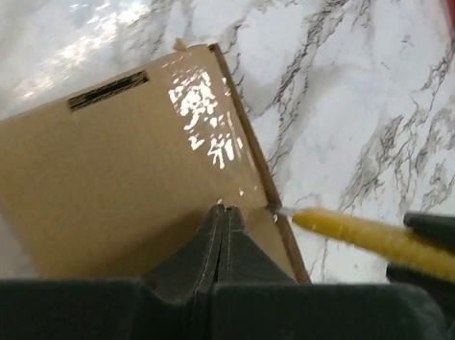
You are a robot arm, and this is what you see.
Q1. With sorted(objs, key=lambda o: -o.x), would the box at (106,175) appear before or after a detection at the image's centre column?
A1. After

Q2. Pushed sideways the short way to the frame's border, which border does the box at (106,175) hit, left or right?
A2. Left

